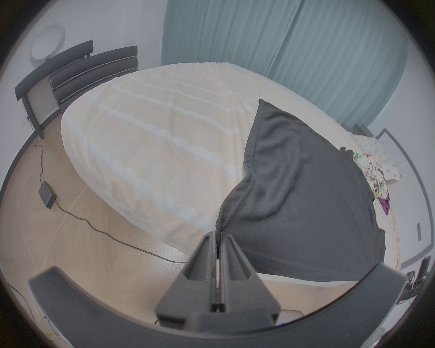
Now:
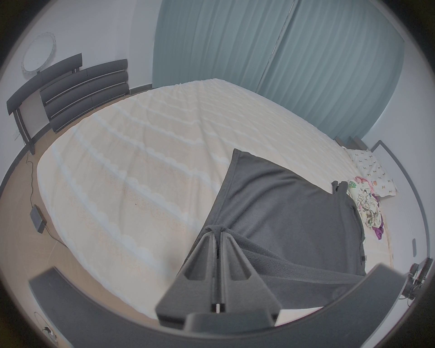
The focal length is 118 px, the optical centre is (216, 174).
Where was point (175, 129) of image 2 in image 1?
[204, 87]
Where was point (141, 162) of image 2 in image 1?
[182, 101]
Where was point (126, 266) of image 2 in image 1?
[175, 164]
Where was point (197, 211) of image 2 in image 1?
[238, 129]
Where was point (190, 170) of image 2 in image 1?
[225, 109]
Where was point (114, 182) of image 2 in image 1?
[160, 110]
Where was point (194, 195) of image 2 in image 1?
[233, 120]
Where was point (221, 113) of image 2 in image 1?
[239, 84]
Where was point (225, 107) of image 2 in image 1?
[242, 81]
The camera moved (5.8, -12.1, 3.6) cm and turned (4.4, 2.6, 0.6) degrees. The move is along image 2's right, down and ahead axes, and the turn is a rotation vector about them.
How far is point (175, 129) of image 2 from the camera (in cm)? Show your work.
Match in image 1: (204, 87)
Lens distortion: too large to triangulate
Depth ≈ 29.6 cm
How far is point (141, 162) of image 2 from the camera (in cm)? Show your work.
Match in image 1: (182, 101)
Lens distortion: too large to triangulate
Depth ≈ 20.4 cm
